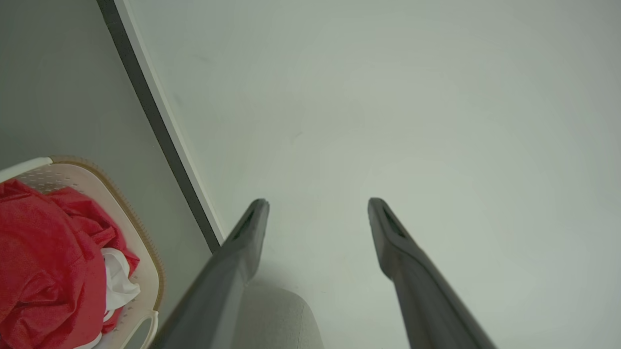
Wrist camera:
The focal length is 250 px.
Q1. Out of the basket at x=146, y=275 and pixel x=429, y=84, which is closer in? Tell me briefly.
A1. Of the basket at x=146, y=275 and pixel x=429, y=84, the camera is closer to the basket at x=146, y=275.

Q2. What's the depth of pixel x=572, y=142 in this frame? Report lengths in millimetres. Tell me briefly.
A2. Pixel x=572, y=142 appears at a camera distance of 545 millimetres.

Q3. distance from camera to pixel x=89, y=10? Report lengths in millimetres. Tell me briefly.
A3. The distance from the camera to pixel x=89, y=10 is 497 millimetres.

